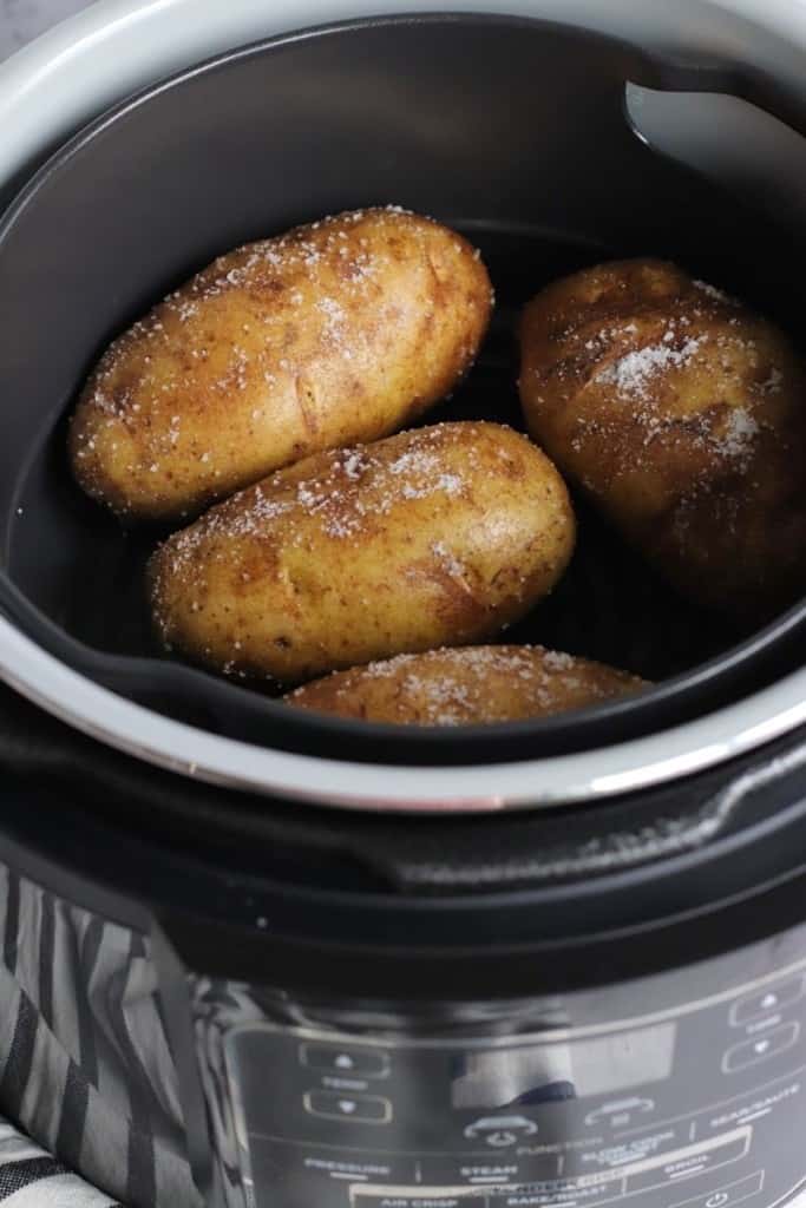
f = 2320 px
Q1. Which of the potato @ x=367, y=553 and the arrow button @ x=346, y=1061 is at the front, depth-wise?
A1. The arrow button.

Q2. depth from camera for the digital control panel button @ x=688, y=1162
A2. Around 56.4 cm.

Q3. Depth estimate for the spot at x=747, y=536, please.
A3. Around 65.6 cm.

